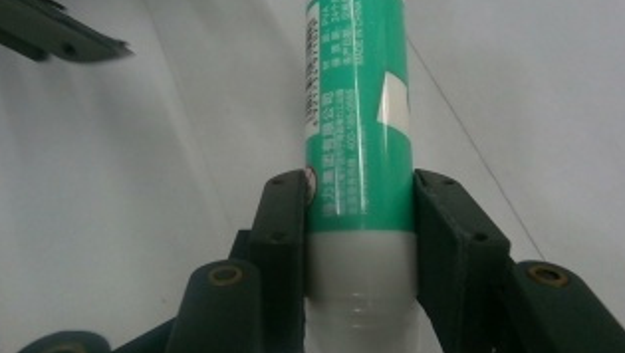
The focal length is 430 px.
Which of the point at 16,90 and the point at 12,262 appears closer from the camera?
the point at 12,262

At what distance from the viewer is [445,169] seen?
149 mm

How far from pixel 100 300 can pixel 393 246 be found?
0.441ft

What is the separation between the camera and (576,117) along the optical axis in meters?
0.14

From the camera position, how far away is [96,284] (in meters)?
0.17

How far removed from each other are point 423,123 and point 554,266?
90 mm

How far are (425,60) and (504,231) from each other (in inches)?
2.66

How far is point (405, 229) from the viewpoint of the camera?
3.32 inches

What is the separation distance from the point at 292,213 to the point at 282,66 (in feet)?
0.35

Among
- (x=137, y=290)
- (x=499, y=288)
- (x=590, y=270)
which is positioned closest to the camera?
(x=499, y=288)

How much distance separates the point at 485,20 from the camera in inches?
6.22

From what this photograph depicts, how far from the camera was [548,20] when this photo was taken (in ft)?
0.50

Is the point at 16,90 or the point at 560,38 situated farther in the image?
the point at 16,90

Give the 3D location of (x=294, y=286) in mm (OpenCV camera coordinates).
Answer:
(-3, 18, 71)

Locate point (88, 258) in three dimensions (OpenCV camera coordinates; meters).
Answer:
(-0.090, 0.033, 0.173)

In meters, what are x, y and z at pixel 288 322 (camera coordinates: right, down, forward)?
(-0.004, 0.025, 0.072)

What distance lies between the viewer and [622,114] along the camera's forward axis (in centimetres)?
13.9

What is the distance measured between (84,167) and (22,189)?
31 millimetres

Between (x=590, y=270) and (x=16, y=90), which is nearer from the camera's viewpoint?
(x=590, y=270)

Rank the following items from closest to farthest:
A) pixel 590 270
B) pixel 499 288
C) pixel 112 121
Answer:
pixel 499 288, pixel 590 270, pixel 112 121

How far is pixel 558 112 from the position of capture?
0.473 feet

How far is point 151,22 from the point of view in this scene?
0.636 ft

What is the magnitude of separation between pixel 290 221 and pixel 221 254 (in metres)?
0.09
